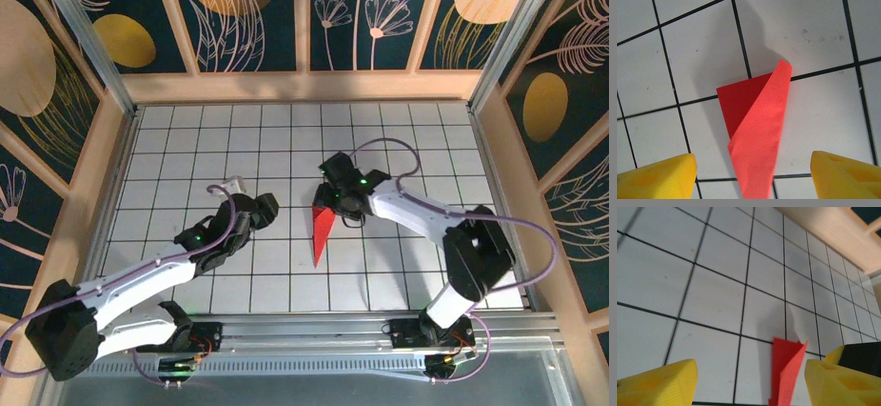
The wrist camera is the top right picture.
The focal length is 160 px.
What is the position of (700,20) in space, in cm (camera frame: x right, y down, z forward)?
(-5.4, -9.1, 18.3)

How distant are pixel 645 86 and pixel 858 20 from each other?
251 mm

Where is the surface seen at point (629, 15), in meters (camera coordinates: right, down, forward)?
(-0.156, -0.111, 0.211)

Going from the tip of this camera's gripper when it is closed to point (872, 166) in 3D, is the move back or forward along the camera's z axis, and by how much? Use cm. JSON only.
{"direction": "back", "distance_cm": 2.3}

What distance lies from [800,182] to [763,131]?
69mm

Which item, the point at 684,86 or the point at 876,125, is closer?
the point at 876,125

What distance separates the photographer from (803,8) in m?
0.152

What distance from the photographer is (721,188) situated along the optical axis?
0.200 m

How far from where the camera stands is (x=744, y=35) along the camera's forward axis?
6.73 inches

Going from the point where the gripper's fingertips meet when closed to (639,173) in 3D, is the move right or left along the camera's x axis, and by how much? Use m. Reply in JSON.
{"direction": "left", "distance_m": 0.050}

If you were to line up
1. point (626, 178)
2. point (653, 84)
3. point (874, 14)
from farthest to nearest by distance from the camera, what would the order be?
point (653, 84), point (874, 14), point (626, 178)

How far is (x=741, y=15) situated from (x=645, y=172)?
16.0 cm

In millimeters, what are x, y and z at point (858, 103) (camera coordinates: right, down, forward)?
(100, 2, 148)

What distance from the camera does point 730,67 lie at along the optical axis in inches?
7.06

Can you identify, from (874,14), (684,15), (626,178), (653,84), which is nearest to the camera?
(626,178)

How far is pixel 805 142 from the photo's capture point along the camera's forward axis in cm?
16.5

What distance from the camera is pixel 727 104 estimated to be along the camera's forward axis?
0.180 meters

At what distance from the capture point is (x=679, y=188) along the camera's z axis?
74 millimetres

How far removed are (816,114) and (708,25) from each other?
14.9 cm

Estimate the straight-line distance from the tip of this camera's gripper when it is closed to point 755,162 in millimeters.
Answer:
85

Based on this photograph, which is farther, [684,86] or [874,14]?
[684,86]

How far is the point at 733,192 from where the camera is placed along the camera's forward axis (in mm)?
195

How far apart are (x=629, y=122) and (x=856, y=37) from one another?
295mm

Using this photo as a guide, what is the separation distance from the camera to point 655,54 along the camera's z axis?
206 millimetres

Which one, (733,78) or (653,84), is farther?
(653,84)

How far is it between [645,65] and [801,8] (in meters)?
0.201

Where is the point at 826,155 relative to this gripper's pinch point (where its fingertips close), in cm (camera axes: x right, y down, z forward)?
(3.7, -0.7, -1.1)
